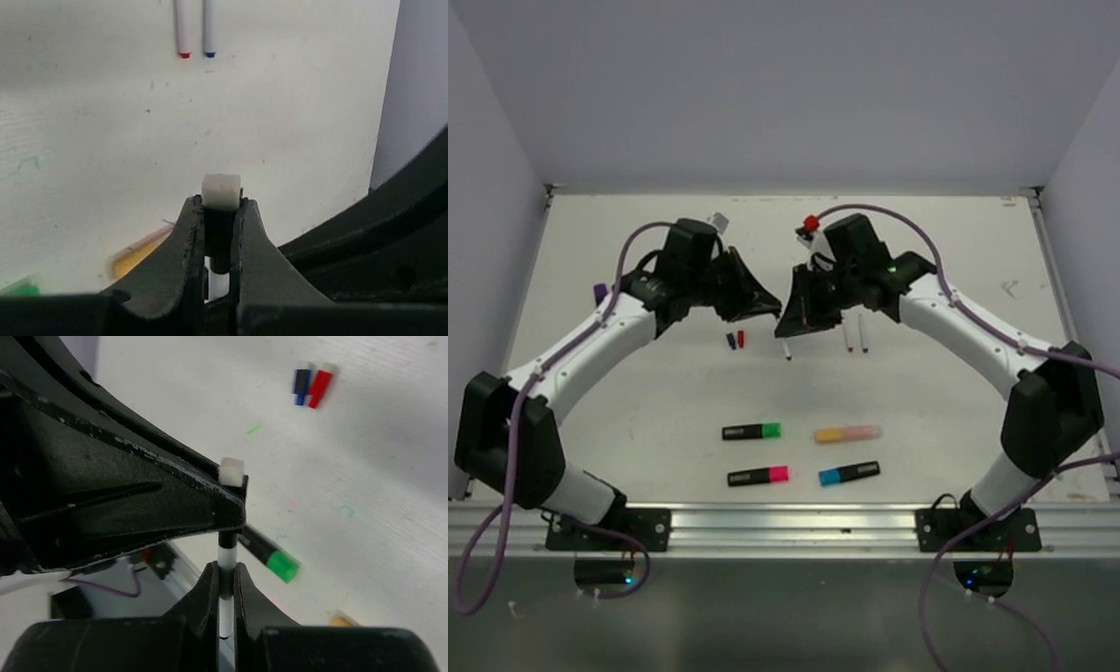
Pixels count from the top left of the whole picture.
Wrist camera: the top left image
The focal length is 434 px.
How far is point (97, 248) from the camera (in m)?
0.35
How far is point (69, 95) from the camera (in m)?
0.29
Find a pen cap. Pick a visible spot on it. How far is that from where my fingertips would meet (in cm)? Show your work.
Where the fingertips would meet: at (226, 198), depth ≈ 14.8 cm
Pen cap: at (220, 191), depth ≈ 13.4 cm
Forward = object depth - fingertip depth = 13.4 - 14.8 = -1.4 cm
Right of the fingertips ≈ -0.1 cm
Down from the fingertips ≈ -0.4 cm
Total distance = √(forward² + right² + down²) = √((-1.4)² + (-0.1)² + (-0.4)²) = 1.5 cm
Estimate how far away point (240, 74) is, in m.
0.42
